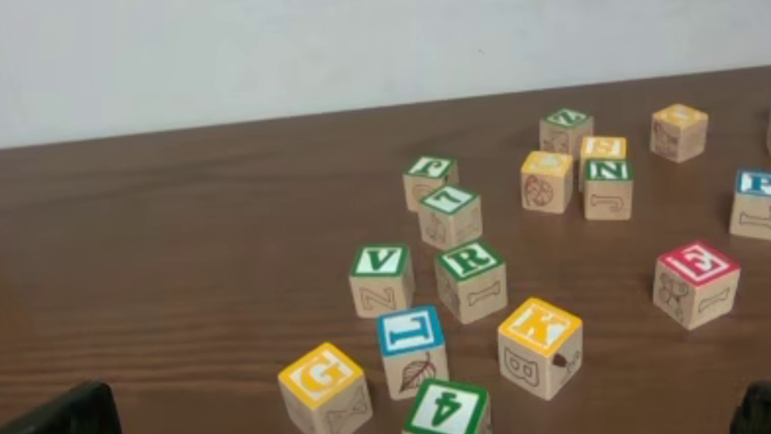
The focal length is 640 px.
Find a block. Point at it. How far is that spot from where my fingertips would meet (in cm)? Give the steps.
Where the fingertips would meet: at (414, 420), depth ≈ 9.5 cm
Block: at (322, 379), depth ≈ 28.7 cm
Ahead = object depth - fingertip depth = 28.7 - 9.5 = 19.2 cm
Right of the fingertips ≈ -4.3 cm
Down from the fingertips ≈ 5.0 cm
Distance = √(ahead² + right² + down²) = √(19.2² + (-4.3)² + 5.0²) = 20.3 cm
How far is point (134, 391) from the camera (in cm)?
33.6
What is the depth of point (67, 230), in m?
0.49
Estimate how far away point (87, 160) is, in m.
0.60
